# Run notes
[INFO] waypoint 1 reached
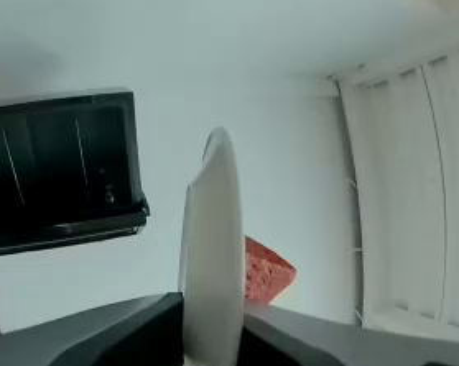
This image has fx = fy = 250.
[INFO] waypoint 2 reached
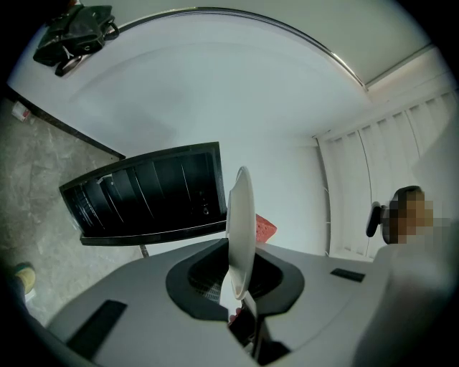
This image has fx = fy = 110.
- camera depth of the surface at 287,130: 1.16 meters.
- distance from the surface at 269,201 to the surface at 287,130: 0.90 meters.
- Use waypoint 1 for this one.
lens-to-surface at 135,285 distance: 1.30 meters.
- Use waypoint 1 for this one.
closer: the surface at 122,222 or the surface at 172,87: The surface at 122,222.
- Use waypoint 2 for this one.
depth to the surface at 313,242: 1.32 meters.
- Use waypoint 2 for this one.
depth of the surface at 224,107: 0.66 meters.
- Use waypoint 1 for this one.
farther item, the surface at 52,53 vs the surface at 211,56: The surface at 211,56.
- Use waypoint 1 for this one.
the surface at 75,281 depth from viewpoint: 1.17 meters.
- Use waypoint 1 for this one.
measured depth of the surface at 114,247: 1.27 meters.
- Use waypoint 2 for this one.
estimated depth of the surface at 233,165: 1.18 meters.
